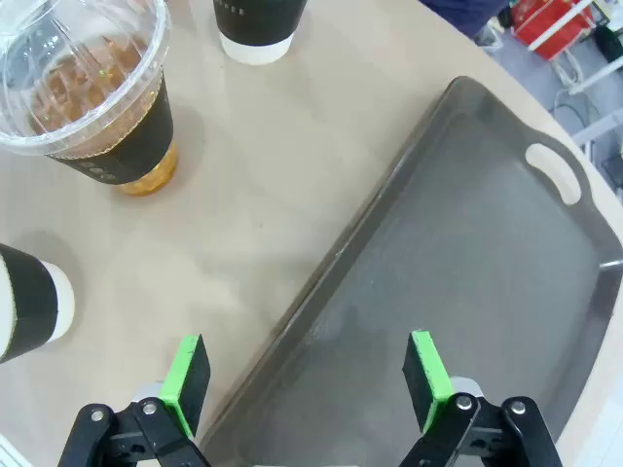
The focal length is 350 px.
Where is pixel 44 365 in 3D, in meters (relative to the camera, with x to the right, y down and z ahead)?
(-0.209, 0.096, 0.206)

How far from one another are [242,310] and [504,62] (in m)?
1.950

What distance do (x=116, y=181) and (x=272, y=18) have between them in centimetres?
14.8

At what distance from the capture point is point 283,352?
23.8cm

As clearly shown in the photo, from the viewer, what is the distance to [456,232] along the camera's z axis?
0.903 feet

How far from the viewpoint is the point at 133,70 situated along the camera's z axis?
0.349 feet

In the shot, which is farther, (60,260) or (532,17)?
(532,17)

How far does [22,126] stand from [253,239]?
0.172 metres

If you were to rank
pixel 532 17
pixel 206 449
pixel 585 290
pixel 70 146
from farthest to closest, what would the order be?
1. pixel 532 17
2. pixel 585 290
3. pixel 206 449
4. pixel 70 146

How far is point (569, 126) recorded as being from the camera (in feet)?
5.124

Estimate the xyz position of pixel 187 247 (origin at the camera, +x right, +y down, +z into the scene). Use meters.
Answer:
(-0.088, 0.004, 0.238)

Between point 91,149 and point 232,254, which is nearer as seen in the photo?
point 91,149

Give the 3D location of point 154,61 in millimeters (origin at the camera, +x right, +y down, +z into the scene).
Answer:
(-58, -66, 108)

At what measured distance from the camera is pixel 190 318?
0.233m

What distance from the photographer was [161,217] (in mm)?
237

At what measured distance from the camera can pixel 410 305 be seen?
0.260 meters

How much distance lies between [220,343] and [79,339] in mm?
110

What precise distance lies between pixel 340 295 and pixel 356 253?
33 mm

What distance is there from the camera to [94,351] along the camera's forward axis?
0.709 ft

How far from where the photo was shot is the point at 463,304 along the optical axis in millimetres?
268

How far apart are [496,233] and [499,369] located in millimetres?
121

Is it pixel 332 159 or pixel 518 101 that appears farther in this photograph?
pixel 518 101

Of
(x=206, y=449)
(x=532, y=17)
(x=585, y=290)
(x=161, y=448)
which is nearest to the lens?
(x=161, y=448)
